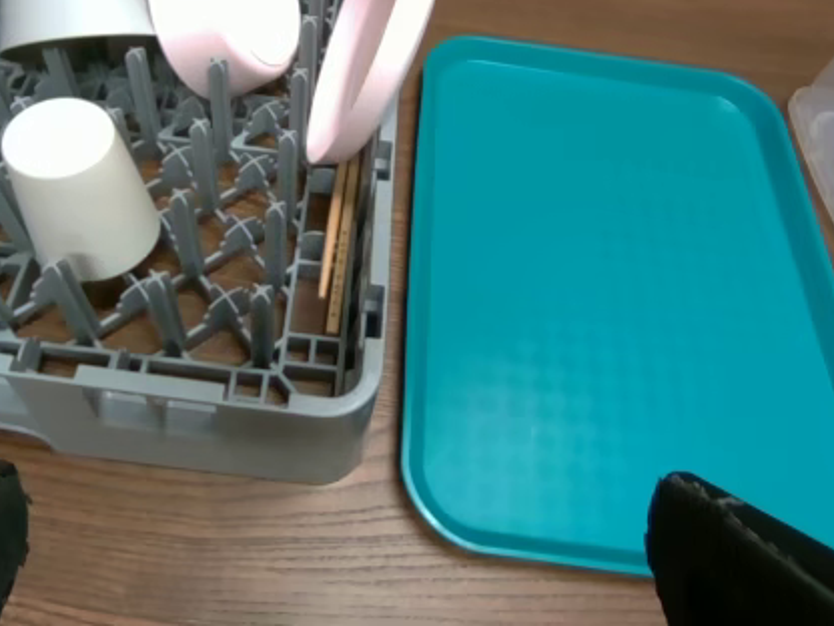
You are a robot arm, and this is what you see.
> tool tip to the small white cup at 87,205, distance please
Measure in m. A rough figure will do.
approximately 0.29m
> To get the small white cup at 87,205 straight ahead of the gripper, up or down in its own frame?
down
